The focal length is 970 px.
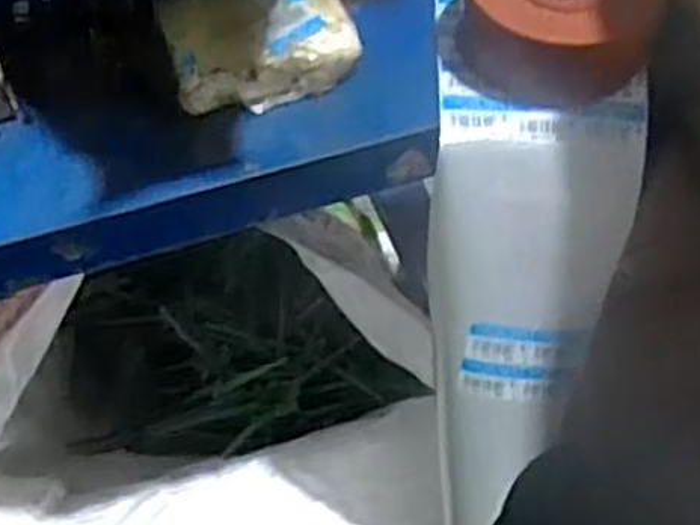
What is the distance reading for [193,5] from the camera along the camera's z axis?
1.743 ft

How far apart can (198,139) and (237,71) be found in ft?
0.14

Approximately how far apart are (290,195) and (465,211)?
0.10 meters

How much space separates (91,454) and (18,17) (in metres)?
0.60

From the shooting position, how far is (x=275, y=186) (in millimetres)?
522

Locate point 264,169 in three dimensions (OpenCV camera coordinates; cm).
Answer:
(-4.4, -4.7, 49.4)

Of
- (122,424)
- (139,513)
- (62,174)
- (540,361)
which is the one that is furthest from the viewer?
(122,424)

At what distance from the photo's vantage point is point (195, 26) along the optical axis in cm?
51.9

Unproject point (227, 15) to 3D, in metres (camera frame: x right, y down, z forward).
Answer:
(-0.066, -0.133, 0.521)

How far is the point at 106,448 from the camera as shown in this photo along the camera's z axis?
40.89 inches

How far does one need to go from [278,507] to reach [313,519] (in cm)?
3.7

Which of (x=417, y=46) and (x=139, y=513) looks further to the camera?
(x=139, y=513)

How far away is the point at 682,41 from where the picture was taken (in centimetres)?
63.9

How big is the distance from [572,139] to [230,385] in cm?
53.5

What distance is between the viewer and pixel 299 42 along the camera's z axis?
506 millimetres

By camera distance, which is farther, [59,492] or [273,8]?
[59,492]

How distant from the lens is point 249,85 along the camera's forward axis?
50.6 cm

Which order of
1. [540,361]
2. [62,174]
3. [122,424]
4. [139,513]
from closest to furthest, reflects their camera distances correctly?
[62,174], [540,361], [139,513], [122,424]

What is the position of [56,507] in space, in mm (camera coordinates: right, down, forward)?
(-255, 214, 823)

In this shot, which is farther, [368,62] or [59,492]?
[59,492]

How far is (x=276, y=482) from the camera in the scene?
2.758ft

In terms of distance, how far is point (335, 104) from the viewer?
1.715 ft

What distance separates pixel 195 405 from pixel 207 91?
53.7 cm
